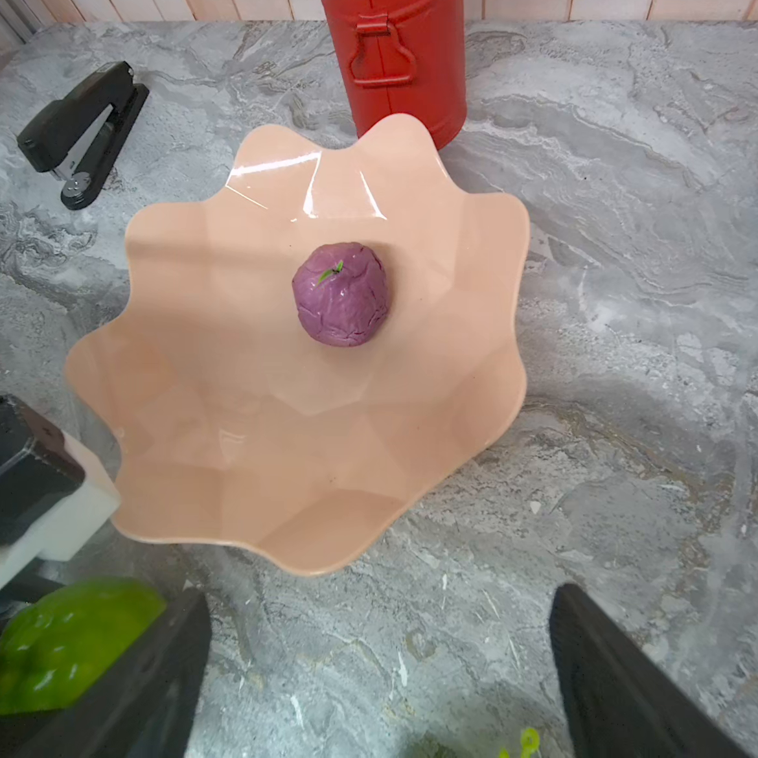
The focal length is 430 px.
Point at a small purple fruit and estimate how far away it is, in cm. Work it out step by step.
Position in the image: (342, 293)
Endpoints: (332, 244), (353, 346)
Size in the image = sqrt((353 - 332)^2 + (346 - 244)^2) = 104 px
Real size: about 5.6 cm
Depth = focal length * real size / size in the image = 430 * 5.6 / 104 = 23.2 cm
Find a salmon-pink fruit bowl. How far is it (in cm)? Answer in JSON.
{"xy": [216, 357], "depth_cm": 28.7}
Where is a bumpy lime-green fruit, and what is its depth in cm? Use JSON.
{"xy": [67, 643], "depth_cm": 18.9}
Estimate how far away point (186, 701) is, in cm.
8.0
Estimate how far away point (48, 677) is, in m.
0.182
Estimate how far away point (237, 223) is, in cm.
30.0
